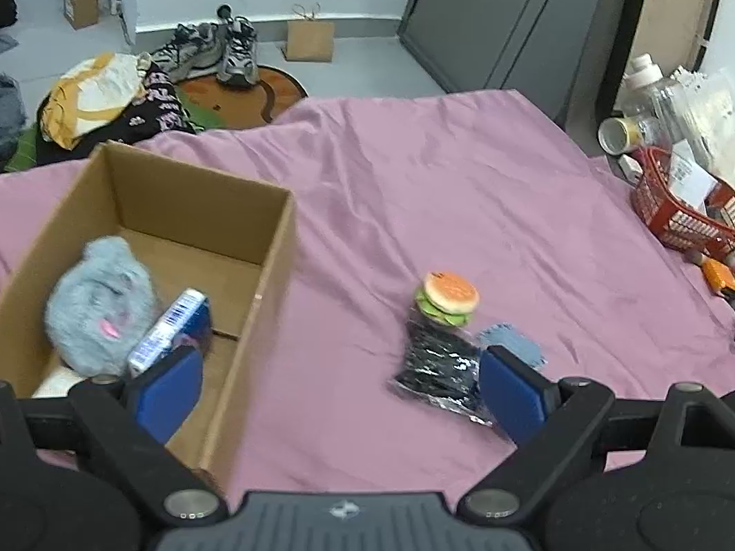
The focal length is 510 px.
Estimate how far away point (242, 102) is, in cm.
127.1
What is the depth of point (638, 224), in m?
0.585
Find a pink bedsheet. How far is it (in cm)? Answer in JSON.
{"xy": [472, 186], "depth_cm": 55.3}
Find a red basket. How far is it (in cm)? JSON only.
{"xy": [679, 226], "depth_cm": 58.4}
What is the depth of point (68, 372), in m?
0.291
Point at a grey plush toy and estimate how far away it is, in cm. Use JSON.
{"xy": [100, 307], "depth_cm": 29.6}
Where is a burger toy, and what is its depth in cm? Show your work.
Pixel: (445, 298)
Edges: (422, 285), (472, 312)
Apparent size = √((472 − 422)² + (312 − 285)²) = 57 px
Actual size ≈ 4.6 cm
Distance = focal length × actual size / apparent size = 510 × 4.6 / 57 = 41.2 cm
